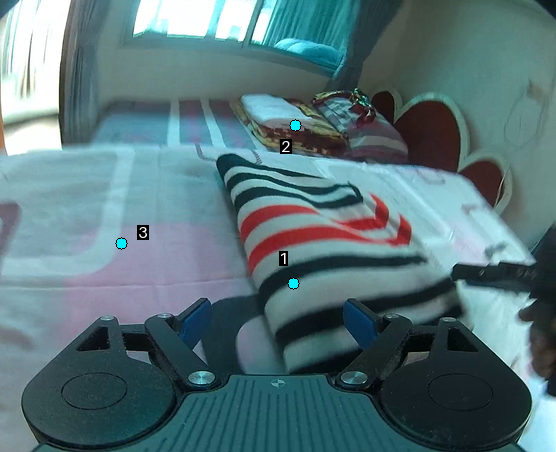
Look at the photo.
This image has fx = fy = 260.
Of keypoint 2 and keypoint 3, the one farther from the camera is keypoint 2.
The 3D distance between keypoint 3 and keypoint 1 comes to 170 mm.
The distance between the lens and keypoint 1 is 194 mm.
